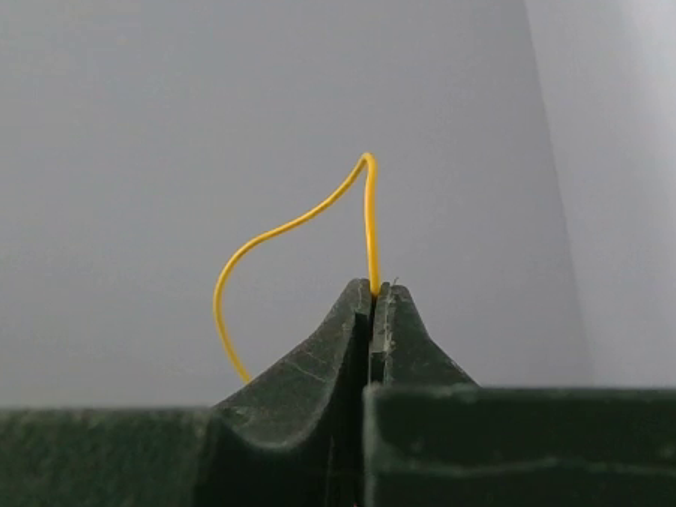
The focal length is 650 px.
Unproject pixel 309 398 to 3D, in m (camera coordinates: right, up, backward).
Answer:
(-0.003, -0.018, -0.082)

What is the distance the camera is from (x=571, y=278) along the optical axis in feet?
2.731

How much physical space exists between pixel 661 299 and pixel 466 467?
0.615m

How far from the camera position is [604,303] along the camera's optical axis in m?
0.740

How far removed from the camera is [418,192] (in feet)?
2.562

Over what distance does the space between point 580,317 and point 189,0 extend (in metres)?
0.619

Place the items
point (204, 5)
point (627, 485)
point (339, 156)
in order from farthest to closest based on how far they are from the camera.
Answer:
point (339, 156)
point (204, 5)
point (627, 485)

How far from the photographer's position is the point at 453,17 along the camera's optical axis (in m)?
0.708

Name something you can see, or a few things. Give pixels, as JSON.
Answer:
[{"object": "thin yellow cable", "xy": [276, 233]}]

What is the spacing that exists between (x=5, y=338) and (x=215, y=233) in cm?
28.2

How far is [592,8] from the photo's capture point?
0.543 m

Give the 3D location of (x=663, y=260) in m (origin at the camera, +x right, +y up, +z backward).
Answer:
(0.285, -0.006, -0.544)

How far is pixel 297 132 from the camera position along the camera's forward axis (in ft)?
2.455

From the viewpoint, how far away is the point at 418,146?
76.0 centimetres

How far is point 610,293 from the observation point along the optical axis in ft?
2.318

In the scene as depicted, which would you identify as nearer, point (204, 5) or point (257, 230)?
point (204, 5)

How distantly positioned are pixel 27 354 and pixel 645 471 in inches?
35.27

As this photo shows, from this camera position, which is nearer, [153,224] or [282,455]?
[282,455]
